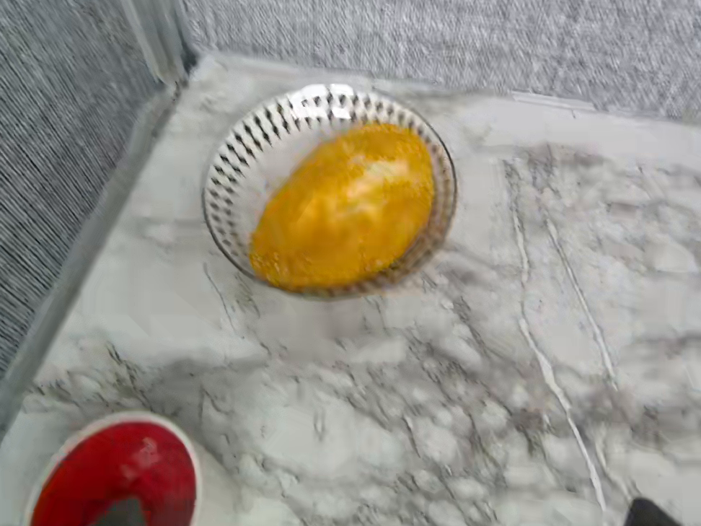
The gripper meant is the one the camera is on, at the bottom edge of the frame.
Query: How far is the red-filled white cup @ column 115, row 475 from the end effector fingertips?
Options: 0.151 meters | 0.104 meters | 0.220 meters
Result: 0.220 meters
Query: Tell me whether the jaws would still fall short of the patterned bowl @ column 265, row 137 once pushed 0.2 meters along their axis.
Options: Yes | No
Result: Yes
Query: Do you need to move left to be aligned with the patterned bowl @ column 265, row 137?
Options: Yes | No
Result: Yes
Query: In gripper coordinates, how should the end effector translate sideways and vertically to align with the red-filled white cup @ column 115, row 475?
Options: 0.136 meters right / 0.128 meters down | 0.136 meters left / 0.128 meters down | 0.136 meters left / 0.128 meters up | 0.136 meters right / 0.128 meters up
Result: 0.136 meters left / 0.128 meters down
